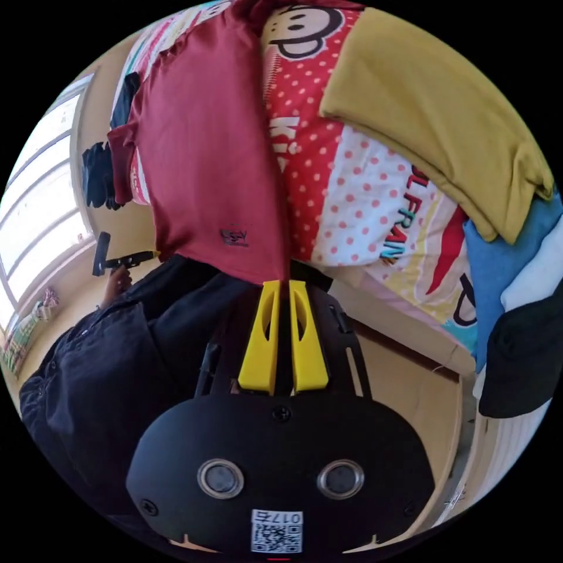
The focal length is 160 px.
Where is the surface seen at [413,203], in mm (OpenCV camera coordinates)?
(121, -77, 107)

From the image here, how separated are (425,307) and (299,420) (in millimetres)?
186

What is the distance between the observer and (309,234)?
0.180 meters

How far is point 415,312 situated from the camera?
170 mm

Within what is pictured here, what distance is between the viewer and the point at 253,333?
0.079 m

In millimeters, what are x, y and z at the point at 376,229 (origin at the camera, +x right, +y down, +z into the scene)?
(92, -56, 136)

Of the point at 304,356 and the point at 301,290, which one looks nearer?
the point at 304,356

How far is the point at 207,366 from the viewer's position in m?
0.065

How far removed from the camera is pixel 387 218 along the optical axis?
12.6 centimetres

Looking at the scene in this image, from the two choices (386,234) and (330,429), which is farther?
(386,234)

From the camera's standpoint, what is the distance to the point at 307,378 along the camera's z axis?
6.1cm

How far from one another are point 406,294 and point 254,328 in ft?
0.546

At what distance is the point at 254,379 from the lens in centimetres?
6.1

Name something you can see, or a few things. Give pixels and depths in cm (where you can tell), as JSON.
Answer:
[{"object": "shirt", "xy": [205, 146]}, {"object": "mustard garment", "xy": [433, 117]}, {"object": "bedspread", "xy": [363, 193], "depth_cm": 12.9}]

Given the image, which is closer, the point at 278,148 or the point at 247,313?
the point at 247,313

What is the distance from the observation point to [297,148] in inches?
5.28

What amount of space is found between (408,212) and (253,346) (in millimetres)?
167

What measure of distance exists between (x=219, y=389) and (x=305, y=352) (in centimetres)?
4.0
